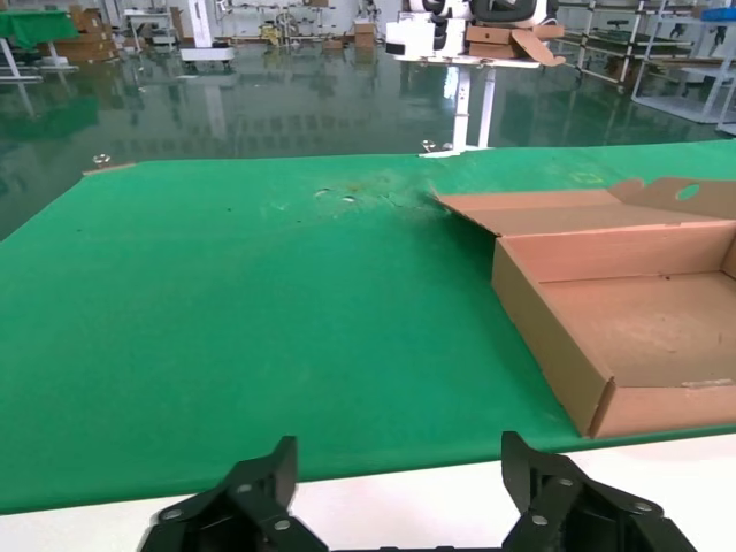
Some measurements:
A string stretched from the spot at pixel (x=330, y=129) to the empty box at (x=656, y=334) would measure 9.1 ft.
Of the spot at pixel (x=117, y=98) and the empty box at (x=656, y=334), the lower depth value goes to the empty box at (x=656, y=334).
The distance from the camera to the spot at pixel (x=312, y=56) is 15.7 ft.
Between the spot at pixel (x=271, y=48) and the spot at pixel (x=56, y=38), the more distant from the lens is the spot at pixel (x=271, y=48).
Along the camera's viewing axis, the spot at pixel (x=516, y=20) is 5.4 ft out.
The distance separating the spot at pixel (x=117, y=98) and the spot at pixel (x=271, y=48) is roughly 7.3 ft.
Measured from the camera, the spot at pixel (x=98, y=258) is 1.5 ft away.
